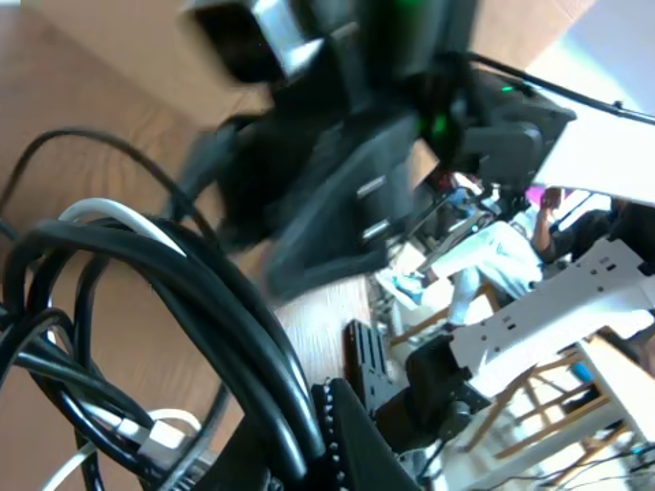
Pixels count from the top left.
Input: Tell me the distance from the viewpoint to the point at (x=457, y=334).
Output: 0.479 meters
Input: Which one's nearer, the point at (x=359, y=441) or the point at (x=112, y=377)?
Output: the point at (x=359, y=441)
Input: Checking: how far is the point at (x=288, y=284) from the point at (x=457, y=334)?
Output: 0.351 meters
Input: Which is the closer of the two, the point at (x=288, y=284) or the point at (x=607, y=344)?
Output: the point at (x=288, y=284)
